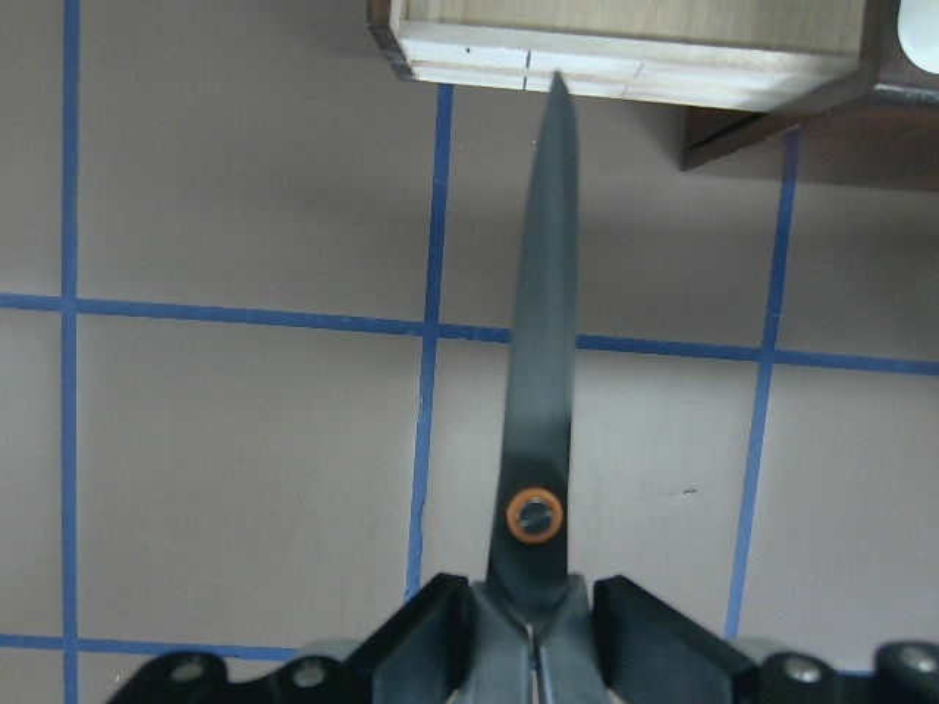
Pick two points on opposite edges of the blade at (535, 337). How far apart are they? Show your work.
Actual size ≈ 11.1 cm
Edges: (525, 618), (543, 119)
Size in pixels = √((543 - 525)² + (618 - 119)²) = 499 px
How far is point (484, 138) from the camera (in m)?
0.452
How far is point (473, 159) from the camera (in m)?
0.453
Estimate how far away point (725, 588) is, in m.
0.504
